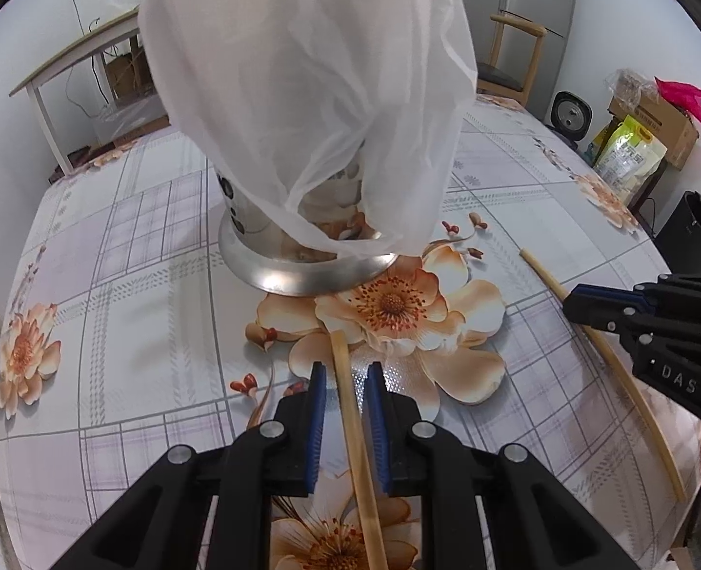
(1) How far away from the viewer does the surface at (508,466) sit?
Solution: It's 5.8 centimetres away.
(2) Find the distance between the surface at (505,457) and the surface at (335,165).
Solution: Straight line: 10.1 centimetres.
(3) depth from camera for the surface at (505,457)
Solution: The surface at (505,457) sits about 6.2 centimetres away.
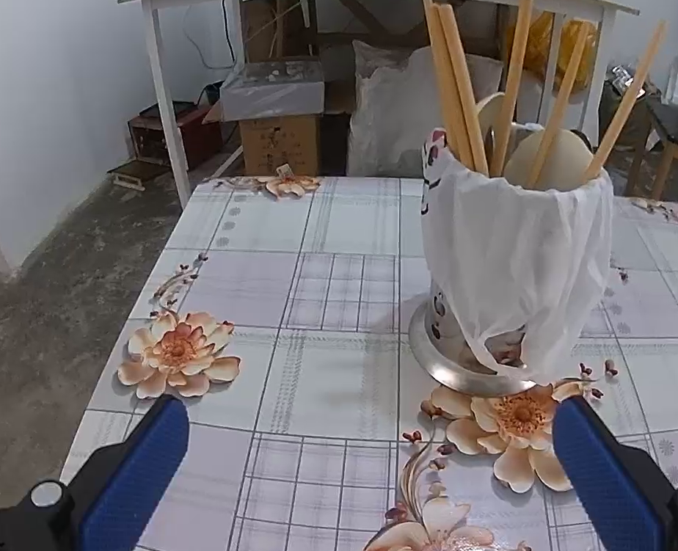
(4) How far away from the viewer does the surface at (177,169) sit?
Solution: It's 125.3 centimetres away.
(5) Find the distance between the surface at (449,88) and the surface at (139,207).
Solution: Straight line: 144.6 centimetres.
(6) depth from camera for the surface at (139,207)
Solution: The surface at (139,207) sits about 144.3 centimetres away.
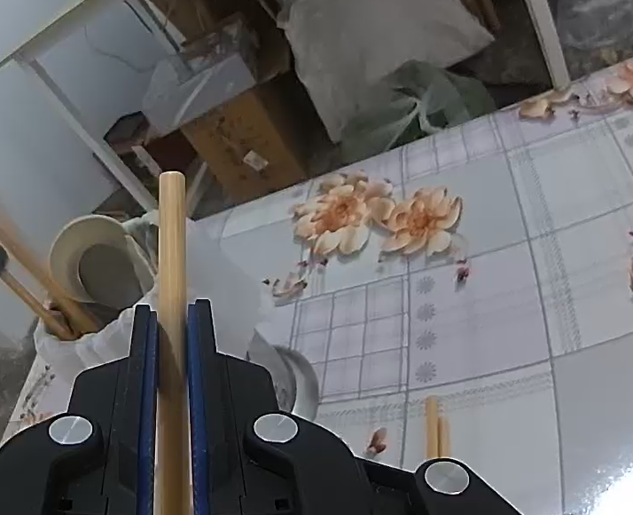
(7) How far away from the viewer does the surface at (556,114) sit?
Solution: It's 43.8 centimetres away.
(8) Find the distance between the surface at (314,129) and the surface at (287,268).
Solution: Straight line: 112.6 centimetres.
(9) depth from camera for the surface at (214,461)
Solution: The surface at (214,461) sits about 7.6 centimetres away.
